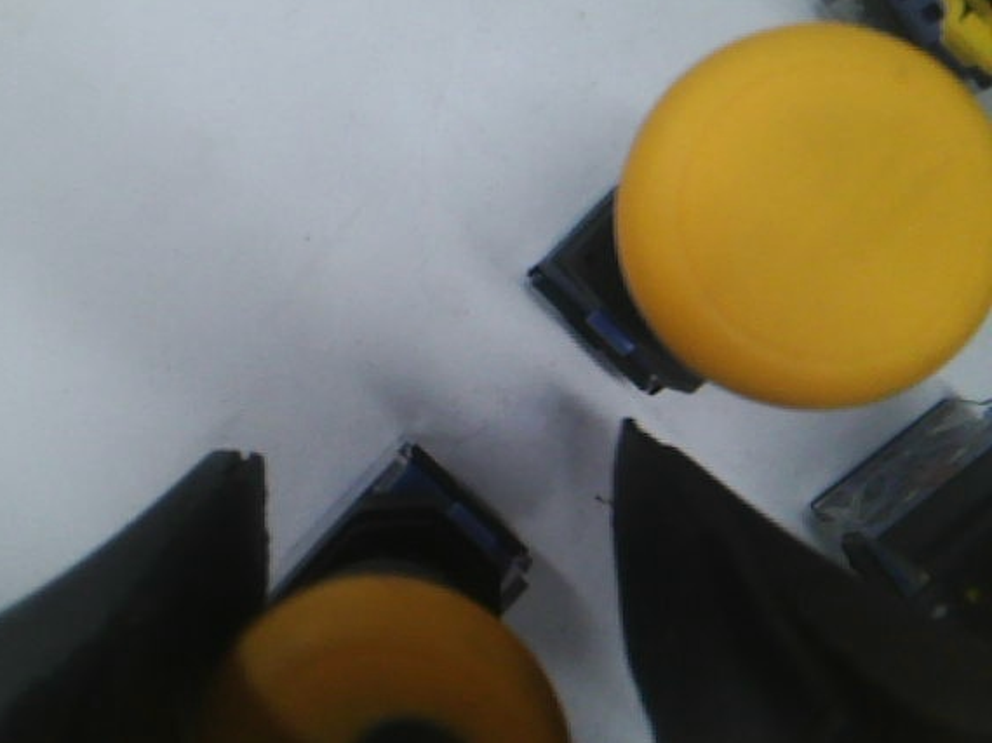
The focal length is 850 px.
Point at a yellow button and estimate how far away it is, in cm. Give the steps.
Pixel: (804, 194)
Endpoints: (803, 25), (803, 406)
Size in pixels = 406 - 25 = 381 px
Real size: about 3.7 cm
Distance = focal length * real size / size in pixels = 850 * 3.7 / 381 = 8.3 cm
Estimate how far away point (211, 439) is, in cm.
15.9
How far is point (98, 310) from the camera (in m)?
0.160
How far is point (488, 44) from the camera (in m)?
0.160
